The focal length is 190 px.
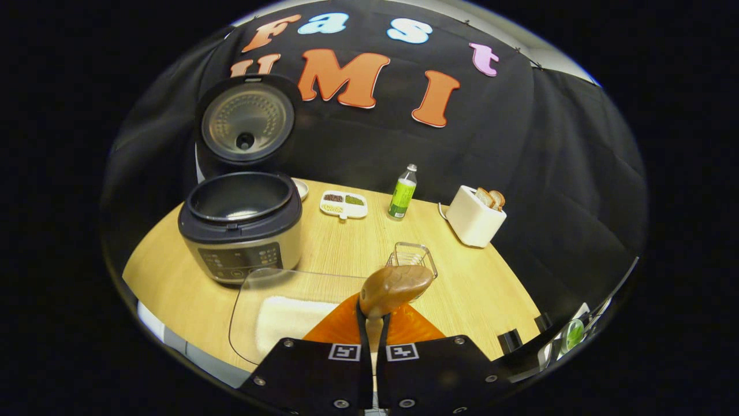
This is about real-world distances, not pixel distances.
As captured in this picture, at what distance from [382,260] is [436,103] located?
2.467ft

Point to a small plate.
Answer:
(300, 187)

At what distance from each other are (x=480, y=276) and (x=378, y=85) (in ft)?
2.846

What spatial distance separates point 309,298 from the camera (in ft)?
0.920

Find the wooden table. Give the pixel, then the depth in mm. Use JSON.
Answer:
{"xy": [462, 289], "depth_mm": 383}

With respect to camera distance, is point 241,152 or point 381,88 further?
point 381,88

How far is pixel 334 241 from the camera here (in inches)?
18.74

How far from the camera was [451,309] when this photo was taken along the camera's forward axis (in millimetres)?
324

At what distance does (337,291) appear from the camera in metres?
0.282

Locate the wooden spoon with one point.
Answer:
[395,288]

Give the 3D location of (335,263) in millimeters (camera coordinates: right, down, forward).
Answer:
(-79, 132, 400)

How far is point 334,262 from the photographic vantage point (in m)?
0.406

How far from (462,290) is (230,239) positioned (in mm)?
492

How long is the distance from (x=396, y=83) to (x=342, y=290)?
0.834m

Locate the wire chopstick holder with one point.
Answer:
(411, 256)

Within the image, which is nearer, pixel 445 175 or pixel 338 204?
pixel 338 204

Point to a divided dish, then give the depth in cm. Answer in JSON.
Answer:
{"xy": [343, 204], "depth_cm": 64.8}

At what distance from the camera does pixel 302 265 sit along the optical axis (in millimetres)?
371

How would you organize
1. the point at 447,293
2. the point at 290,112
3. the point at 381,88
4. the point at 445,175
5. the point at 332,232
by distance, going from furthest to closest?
the point at 445,175 → the point at 381,88 → the point at 332,232 → the point at 447,293 → the point at 290,112

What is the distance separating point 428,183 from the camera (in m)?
0.862

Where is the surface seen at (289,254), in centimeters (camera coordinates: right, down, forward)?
(-13.7, 8.1, 28.6)

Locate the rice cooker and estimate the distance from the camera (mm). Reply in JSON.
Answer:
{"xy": [239, 228], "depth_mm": 210}

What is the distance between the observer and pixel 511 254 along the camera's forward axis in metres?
0.765
